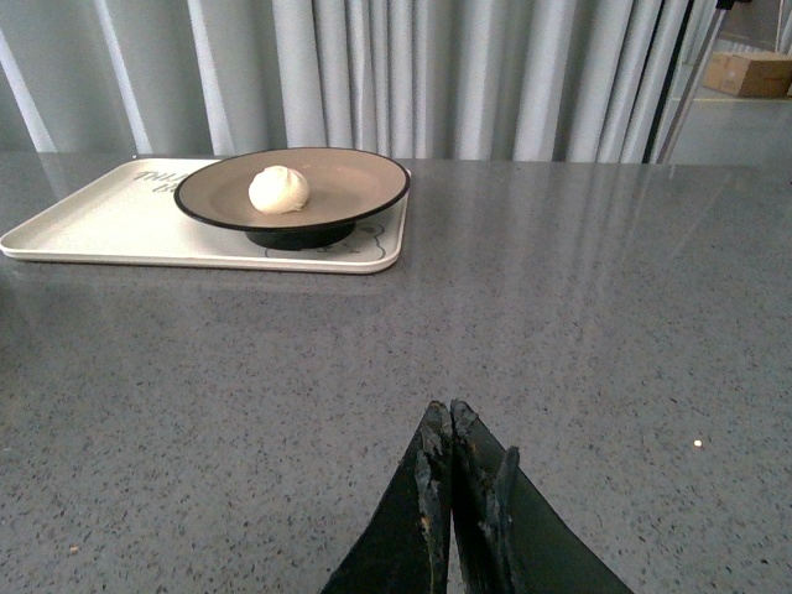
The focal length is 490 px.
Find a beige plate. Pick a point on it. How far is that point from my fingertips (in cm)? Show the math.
Where the fingertips would meet: pixel (435, 413), depth ≈ 10.0 cm
Beige plate: pixel (355, 185), depth ≈ 53.5 cm
Forward = object depth − fingertip depth = 53.5 − 10.0 = 43.5 cm
Right of the fingertips ≈ -5.2 cm
Down from the fingertips ≈ -15.1 cm
Distance = √(forward² + right² + down²) = √(43.5² + (-5.2)² + (-15.1)²) = 46.3 cm
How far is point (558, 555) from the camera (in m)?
0.061
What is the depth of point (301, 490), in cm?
24.7
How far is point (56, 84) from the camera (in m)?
0.696
